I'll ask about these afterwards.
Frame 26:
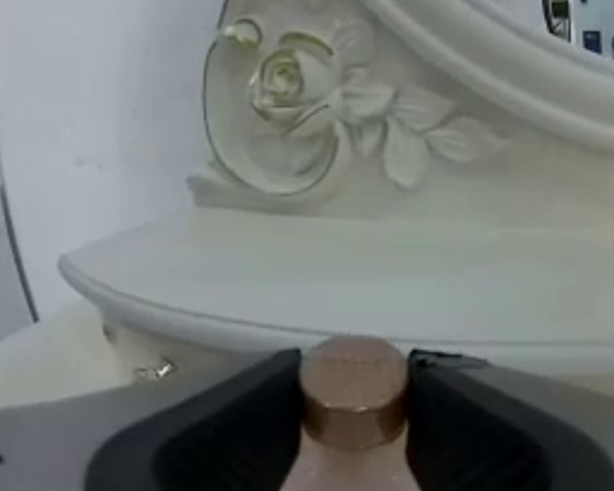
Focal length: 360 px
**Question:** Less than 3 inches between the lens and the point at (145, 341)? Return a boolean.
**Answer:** False

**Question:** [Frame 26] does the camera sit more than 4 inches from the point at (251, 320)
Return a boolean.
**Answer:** True

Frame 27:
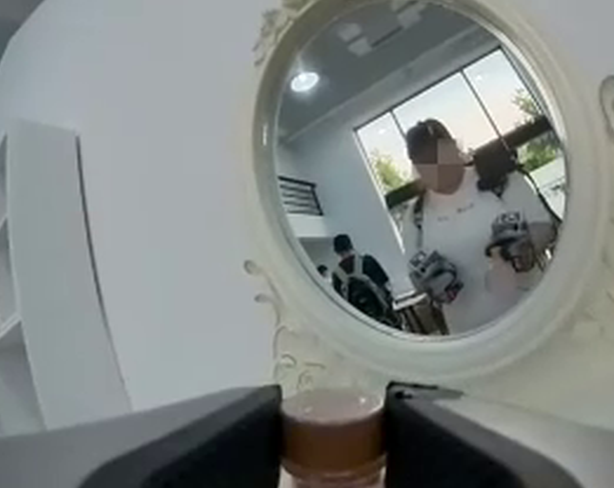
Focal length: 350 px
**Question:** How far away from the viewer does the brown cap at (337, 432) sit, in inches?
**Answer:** Approximately 3.8 inches.

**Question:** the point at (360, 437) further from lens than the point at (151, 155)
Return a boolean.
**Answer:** False

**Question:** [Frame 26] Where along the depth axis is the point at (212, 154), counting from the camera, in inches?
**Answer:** Somewhere near 11.0 inches.

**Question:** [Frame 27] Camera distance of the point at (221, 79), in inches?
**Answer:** The camera is 28.0 inches from the point at (221, 79).

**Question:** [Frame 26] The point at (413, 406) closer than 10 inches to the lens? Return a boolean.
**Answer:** True

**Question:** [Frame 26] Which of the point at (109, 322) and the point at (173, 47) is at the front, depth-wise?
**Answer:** The point at (109, 322) is closest.

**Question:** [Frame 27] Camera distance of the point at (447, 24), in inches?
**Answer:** About 17.5 inches from the camera.

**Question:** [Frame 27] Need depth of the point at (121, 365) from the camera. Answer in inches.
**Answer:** 39.0 inches or so.

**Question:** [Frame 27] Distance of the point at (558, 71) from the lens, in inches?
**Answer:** Roughly 13.4 inches from the viewpoint.

